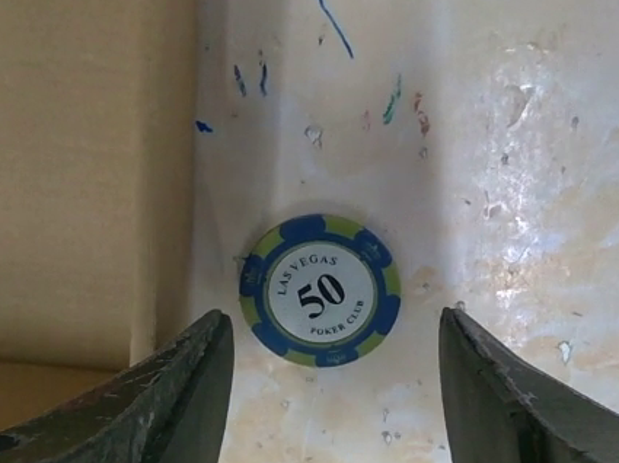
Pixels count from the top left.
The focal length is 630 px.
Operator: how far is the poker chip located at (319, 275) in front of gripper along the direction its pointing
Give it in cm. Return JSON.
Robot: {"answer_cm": 1.3}
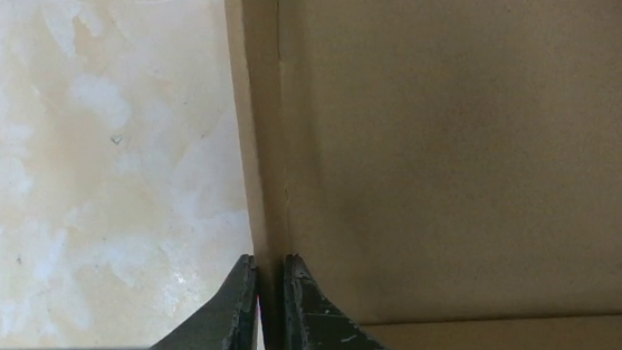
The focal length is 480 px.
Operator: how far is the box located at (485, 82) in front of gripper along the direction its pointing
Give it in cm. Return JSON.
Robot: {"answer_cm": 3.7}
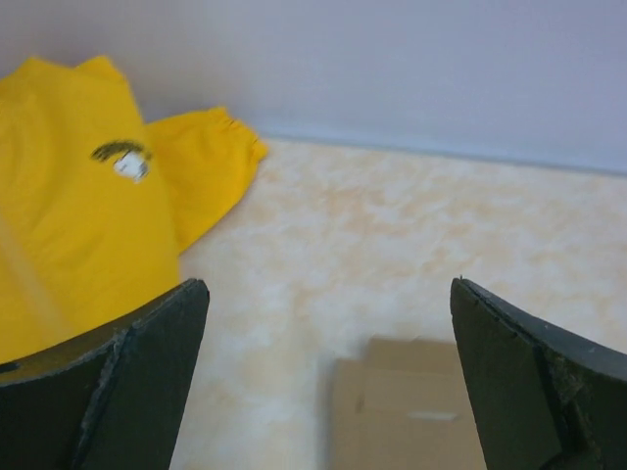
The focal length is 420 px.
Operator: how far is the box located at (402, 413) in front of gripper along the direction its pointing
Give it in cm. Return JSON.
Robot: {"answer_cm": 3.3}
